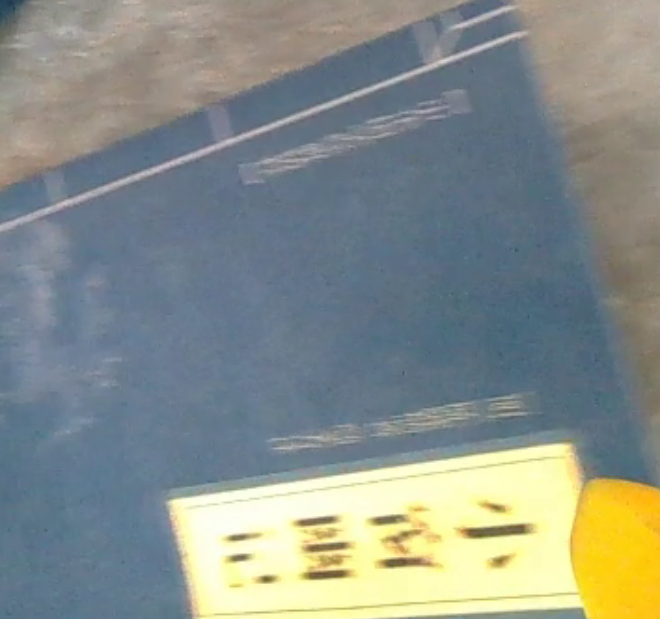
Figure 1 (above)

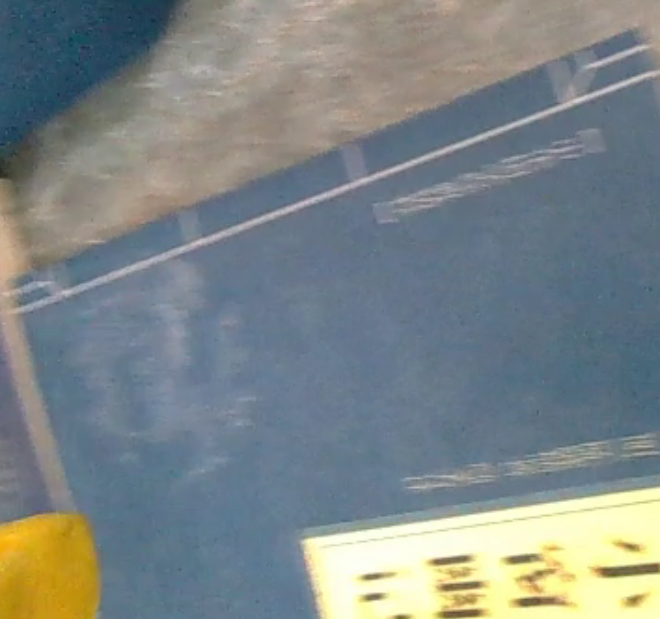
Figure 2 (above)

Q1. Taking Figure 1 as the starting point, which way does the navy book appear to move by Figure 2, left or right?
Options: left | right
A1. right

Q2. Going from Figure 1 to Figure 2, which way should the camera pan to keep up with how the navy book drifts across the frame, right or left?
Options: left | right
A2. right

